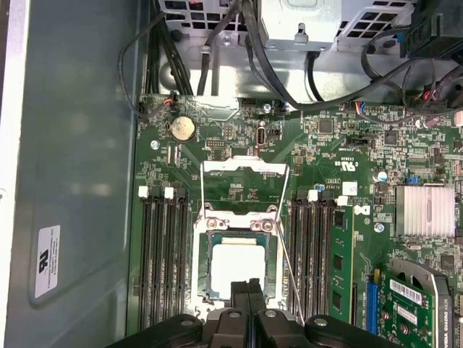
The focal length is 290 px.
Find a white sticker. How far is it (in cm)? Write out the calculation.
Pixel: (48, 235)
Opposite edges: (45, 292), (49, 227)
Size in pixels = sqrt((49 - 45)^2 + (292 - 227)^2) = 65 px
Real size ≈ 3.0 cm
Distance = focal length * real size / size in pixels = 290 * 3.0 / 65 = 13.4 cm
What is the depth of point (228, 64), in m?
0.26
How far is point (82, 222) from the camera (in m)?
0.16
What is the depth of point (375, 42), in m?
0.26
